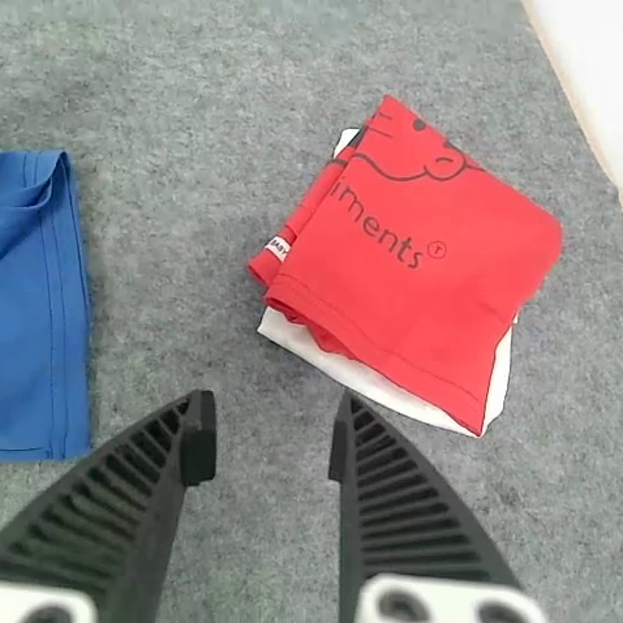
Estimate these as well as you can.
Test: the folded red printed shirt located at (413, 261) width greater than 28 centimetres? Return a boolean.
False

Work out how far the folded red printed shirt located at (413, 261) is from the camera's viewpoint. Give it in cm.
35.8 centimetres.

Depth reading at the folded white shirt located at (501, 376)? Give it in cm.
37.6 centimetres.

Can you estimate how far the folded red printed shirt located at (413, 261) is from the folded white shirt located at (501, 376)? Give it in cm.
9.5 centimetres.

